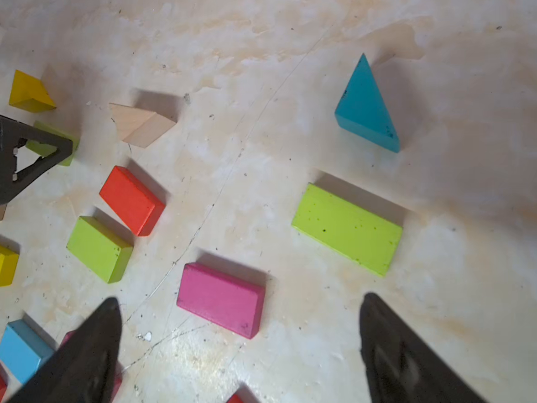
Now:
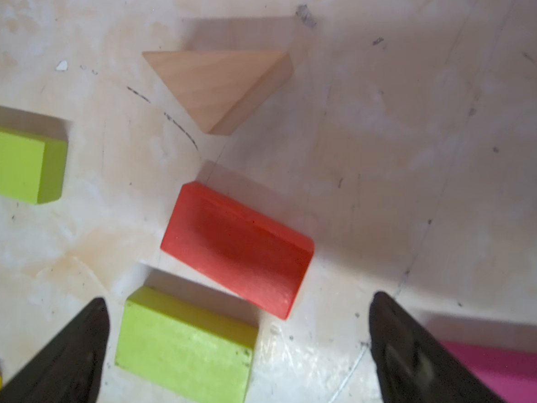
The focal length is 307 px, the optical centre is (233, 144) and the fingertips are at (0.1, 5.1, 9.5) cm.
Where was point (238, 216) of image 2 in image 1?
[133, 185]
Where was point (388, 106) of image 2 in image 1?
[209, 146]
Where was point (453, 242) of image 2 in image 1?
[220, 216]
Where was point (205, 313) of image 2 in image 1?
[112, 233]
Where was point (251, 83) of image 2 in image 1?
[140, 123]
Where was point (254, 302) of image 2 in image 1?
[128, 225]
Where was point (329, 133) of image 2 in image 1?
[183, 155]
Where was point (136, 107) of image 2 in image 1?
[112, 128]
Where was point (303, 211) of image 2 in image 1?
[164, 191]
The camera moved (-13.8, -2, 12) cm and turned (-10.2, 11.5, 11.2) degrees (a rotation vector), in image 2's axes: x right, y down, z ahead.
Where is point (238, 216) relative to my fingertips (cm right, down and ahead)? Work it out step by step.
In image 1: (133, 185)
Lens distortion: small
Corrected for the turn = (133, 185) rotated by (10.2, -11.5, -11.2) degrees = (67, 158)
Parallax in x = 67 - 238 = -171 px
Pixels from centre = 67 - 233 = -166 px
Depth = (focal length · move right - pixels from centre · move ahead) / parallax = (307 · (-13.8) - (-166) · 12) / (-171) = (-4236.6 - (-1992)) / (-171) = -2244.6 / (-171) = 13.1 cm
Right of the camera ≈ 0.2 cm
Down from the camera ≈ 2.9 cm
From the fingertips = (right, down, depth) - fingertips = (0.2, 2.9, 13.1) - (0.1, 5.1, 9.5) = (0.1, -2.2, 3.6) cm
Between the fingers? no
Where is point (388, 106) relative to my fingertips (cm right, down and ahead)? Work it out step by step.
In image 1: (209, 146)
Lens distortion: small
Corrected for the turn = (209, 146) rotated by (10.2, -11.5, -11.2) degrees = (140, 101)
Parallax in x = 140 - 388 = -248 px
Pixels from centre = 140 - 233 = -93 px
Depth = (focal length · move right - pixels from centre · move ahead) / parallax = (307 · (-13.8) - (-93) · 12) / (-248) = (-4236.6 - (-1116)) / (-248) = -3120.6 / (-248) = 12.6 cm
Right of the camera ≈ 6.4 cm
Down from the camera ≈ -1.4 cm
From the fingertips = (right, down, depth) - fingertips = (6.4, -1.4, 12.6) - (0.1, 5.1, 9.5) = (6.3, -6.5, 3.1) cm
Between the fingers? no
